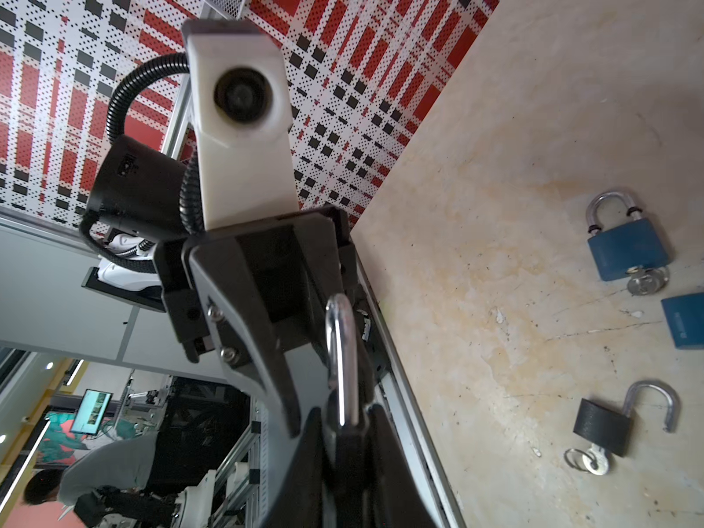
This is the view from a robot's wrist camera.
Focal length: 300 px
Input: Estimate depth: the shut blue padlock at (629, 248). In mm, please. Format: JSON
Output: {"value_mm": 259}
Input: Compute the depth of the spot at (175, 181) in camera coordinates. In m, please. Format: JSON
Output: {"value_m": 0.188}
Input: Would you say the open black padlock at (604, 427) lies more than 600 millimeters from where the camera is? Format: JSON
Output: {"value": false}
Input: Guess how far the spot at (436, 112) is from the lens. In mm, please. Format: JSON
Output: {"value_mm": 588}
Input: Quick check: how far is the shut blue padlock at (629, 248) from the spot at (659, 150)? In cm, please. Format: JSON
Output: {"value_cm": 9.7}
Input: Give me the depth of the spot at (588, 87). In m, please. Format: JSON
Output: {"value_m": 0.349}
